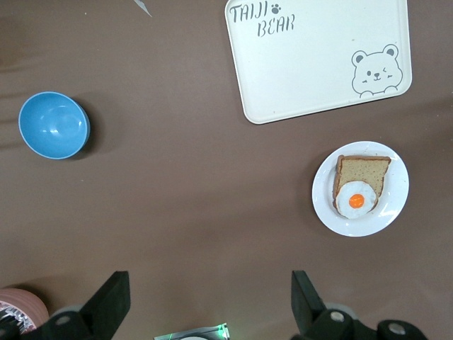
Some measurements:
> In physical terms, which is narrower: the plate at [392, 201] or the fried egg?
the fried egg
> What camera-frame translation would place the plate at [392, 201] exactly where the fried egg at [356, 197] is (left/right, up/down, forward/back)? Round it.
left: 0.09 m / up: 0.01 m / back: 0.01 m
